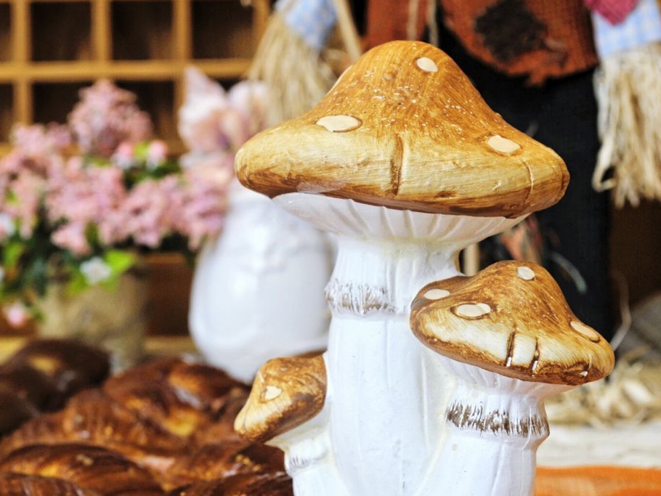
[INFO] the white ceramic vase distance from lens: 39.0 inches
[INFO] measured distance the white ceramic vase at [260, 287] to the brown mushroom cap at [405, 144]: 20.0 inches
[INFO] sensor-to-pink flower bouquet distance: 41.2 inches
[INFO] closer to viewer point [653, 232] vs the brown mushroom cap at [405, 144]: The brown mushroom cap at [405, 144]
[INFO] far object point [420, 150] vs point [164, 199]: Point [164, 199]
[INFO] straight-line distance the pink flower bouquet at [79, 203] to point [444, 139]: 23.4 inches
[INFO] spatial distance point [653, 232] to point [420, 150]: 35.2 inches
[INFO] point [444, 139] camera distance: 19.4 inches
